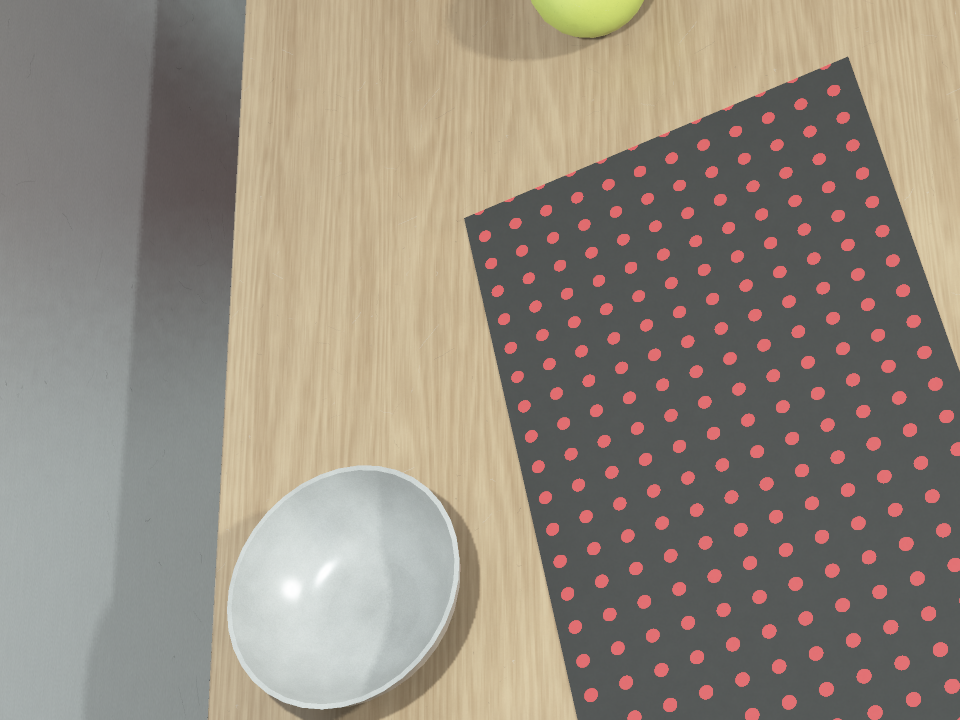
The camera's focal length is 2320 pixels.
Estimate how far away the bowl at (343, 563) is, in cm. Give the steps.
Actual span ≈ 14.2 cm
Endpoints: (343, 468), (343, 706)
Span in the image = 706 - 468 = 238 px
Distance from the camera = focal length * actual span / span in the image = 2320 * 14.2 / 238 = 138.4 cm
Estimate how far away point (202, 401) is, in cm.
173.4
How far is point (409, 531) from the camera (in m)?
1.36
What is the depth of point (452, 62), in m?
1.53
